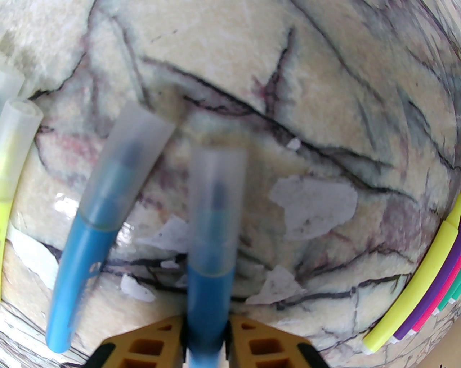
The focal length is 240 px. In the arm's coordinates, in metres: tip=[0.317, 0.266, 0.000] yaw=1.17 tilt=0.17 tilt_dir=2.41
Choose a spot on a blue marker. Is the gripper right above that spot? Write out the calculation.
Blue marker: at (209, 284)
Going straight down, the gripper lands at: (213, 306)
Error right in the image ≈ -0.002 m
Error up in the image ≈ 0.023 m
Image right, in the arm's axes = (cos(yaw), sin(yaw)) = (cos(1.17), sin(1.17)) = (0.390, 0.921)
Image up, in the arm's axes = (-sin(yaw), cos(yaw)) = (-0.921, 0.390)
Move = error right * image right + error up * image up = -0.002 * (0.390, 0.921) + 0.023 * (-0.921, 0.390) = (-0.022, 0.007) m
Target = tip + move = (0.317, 0.266) + (-0.022, 0.007) = (0.295, 0.273) m
Length of the move = sqrt((-0.022)^2 + 0.007^2) = 0.023 m
Lined up (within 0.02 m)? 0.023 >= 0.02, so no
